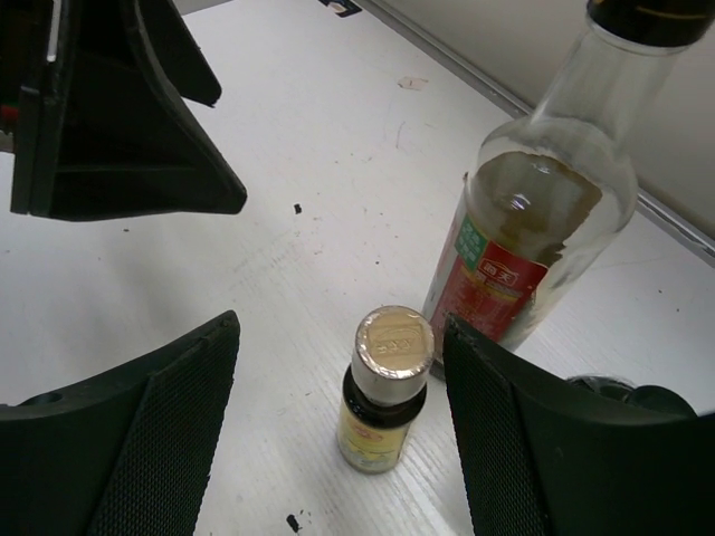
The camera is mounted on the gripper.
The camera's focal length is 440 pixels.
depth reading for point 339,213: 37 centimetres
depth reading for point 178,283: 33 centimetres
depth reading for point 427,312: 26 centimetres
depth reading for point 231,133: 42 centimetres
